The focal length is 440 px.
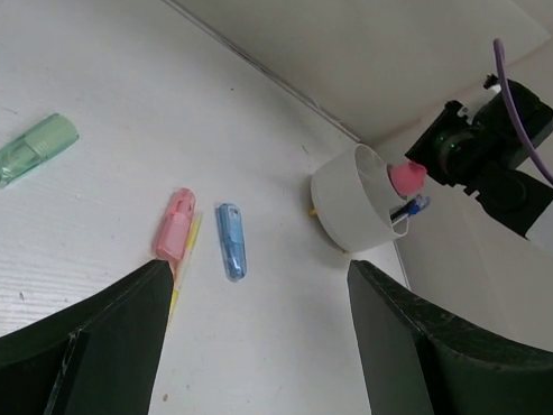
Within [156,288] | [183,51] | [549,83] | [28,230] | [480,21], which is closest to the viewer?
[156,288]

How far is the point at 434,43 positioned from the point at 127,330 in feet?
2.68

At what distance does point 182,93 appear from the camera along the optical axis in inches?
20.62

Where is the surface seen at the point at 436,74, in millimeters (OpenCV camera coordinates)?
(313, -259, 860)

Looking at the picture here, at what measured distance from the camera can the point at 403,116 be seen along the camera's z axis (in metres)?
0.97

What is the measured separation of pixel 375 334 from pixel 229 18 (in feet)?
2.19

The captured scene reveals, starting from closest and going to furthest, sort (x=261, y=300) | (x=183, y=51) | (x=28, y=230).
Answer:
(x=28, y=230), (x=261, y=300), (x=183, y=51)

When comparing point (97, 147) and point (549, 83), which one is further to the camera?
point (549, 83)

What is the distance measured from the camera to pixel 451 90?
0.91 m

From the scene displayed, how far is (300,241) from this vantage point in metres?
0.59

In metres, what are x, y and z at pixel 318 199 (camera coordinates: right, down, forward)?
(0.058, -0.012, 0.621)

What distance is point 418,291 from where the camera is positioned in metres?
0.89

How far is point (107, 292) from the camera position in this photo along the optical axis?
11.1 centimetres

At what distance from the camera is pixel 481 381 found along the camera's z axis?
54 mm

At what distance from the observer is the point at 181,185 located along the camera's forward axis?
0.45 m

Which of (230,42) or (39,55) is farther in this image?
(230,42)

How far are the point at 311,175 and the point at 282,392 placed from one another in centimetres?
36.0

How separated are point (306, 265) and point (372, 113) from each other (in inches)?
19.52

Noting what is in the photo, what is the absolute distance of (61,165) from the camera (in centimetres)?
35.0

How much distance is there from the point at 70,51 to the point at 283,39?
1.324 feet

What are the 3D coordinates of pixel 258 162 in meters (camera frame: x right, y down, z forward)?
(-0.024, -0.060, 0.591)

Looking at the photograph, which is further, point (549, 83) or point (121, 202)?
point (549, 83)

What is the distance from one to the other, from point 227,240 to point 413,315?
377 millimetres
